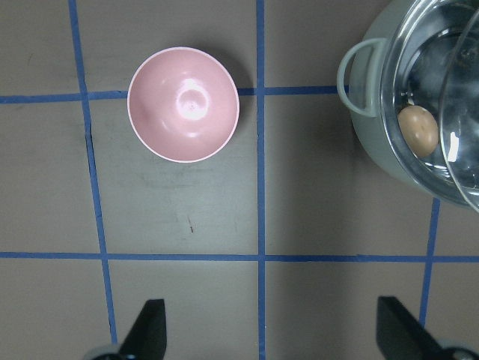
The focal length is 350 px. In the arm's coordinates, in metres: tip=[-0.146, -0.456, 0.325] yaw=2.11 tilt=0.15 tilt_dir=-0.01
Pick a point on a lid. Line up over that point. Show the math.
Lid: pixel (458, 112)
Where the gripper would land: (268, 167)
Gap right in the image ≈ 0.221 m
Gap up in the image ≈ 0.077 m
Image right, in the arm's axes = (cos(yaw), sin(yaw)) = (cos(2.11), sin(2.11)) = (-0.513, 0.858)
Image up, in the arm's axes = (-sin(yaw), cos(yaw)) = (-0.858, -0.513)
Move = gap right * image right + gap up * image up = 0.221 * (-0.513, 0.858) + 0.077 * (-0.858, -0.513) = (-0.179, 0.150) m
Target = tip + move = (-0.146, -0.456) + (-0.179, 0.150) = (-0.325, -0.306) m
Length of the move = sqrt((-0.179)^2 + 0.150^2) = 0.234 m
Lined up to begin with (within 0.02 m)? 0.234 >= 0.02, so no
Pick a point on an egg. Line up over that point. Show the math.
Egg: pixel (418, 124)
Where the gripper would land: (268, 167)
Gap right in the image ≈ 0.163 m
Gap up in the image ≈ 0.066 m
Image right, in the arm's axes = (cos(yaw), sin(yaw)) = (cos(2.11), sin(2.11)) = (-0.513, 0.858)
Image up, in the arm's axes = (-sin(yaw), cos(yaw)) = (-0.858, -0.513)
Move = gap right * image right + gap up * image up = 0.163 * (-0.513, 0.858) + 0.066 * (-0.858, -0.513) = (-0.140, 0.106) m
Target = tip + move = (-0.146, -0.456) + (-0.140, 0.106) = (-0.286, -0.350) m
Length of the move = sqrt((-0.140)^2 + 0.106^2) = 0.176 m
Lined up to begin with (within 0.02 m)? 0.176 >= 0.02, so no
